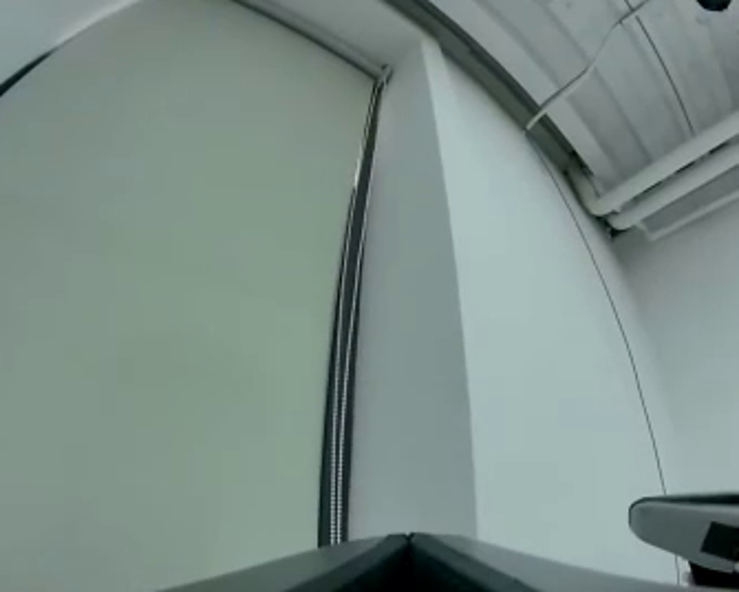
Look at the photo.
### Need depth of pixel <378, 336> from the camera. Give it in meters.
0.489 m

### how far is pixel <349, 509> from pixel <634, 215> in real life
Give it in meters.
1.844 m

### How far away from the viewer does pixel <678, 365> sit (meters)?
1.161 m

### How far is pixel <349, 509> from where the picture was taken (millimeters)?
385 mm

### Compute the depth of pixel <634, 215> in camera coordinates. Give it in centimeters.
140.8 cm

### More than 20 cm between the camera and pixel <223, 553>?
Yep

